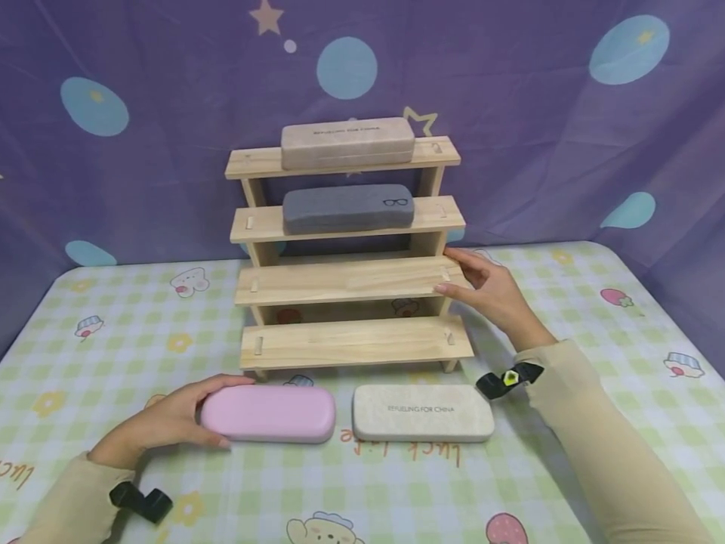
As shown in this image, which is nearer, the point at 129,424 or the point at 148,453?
the point at 129,424

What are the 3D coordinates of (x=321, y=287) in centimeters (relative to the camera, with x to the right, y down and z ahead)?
(-5.3, 2.1, 45.5)

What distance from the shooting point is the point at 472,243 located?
0.67 metres

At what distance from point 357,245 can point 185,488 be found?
45.9 centimetres

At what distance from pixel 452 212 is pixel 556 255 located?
289 mm

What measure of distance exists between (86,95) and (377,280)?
0.41m

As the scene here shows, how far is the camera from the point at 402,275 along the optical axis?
0.47 meters

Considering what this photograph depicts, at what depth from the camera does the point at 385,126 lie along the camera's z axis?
0.45 m

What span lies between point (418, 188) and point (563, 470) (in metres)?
0.43

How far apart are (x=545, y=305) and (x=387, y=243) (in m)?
0.27

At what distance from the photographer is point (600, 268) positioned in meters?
0.64

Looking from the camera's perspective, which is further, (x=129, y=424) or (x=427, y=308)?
(x=427, y=308)

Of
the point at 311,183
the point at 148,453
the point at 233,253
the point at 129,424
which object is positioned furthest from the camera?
the point at 233,253

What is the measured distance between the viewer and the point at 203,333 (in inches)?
20.98

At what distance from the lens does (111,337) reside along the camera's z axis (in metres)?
0.52

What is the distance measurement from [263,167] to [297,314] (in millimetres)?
246

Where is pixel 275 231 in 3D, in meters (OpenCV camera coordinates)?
(-0.112, -0.058, 0.454)

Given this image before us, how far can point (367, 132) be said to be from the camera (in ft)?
1.43

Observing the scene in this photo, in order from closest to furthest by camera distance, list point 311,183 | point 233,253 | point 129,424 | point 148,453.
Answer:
point 129,424, point 148,453, point 311,183, point 233,253

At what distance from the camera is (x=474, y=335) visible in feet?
1.79

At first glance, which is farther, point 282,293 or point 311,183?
point 311,183

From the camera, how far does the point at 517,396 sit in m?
0.48

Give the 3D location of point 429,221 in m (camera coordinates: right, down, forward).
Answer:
(0.083, -0.071, 0.465)
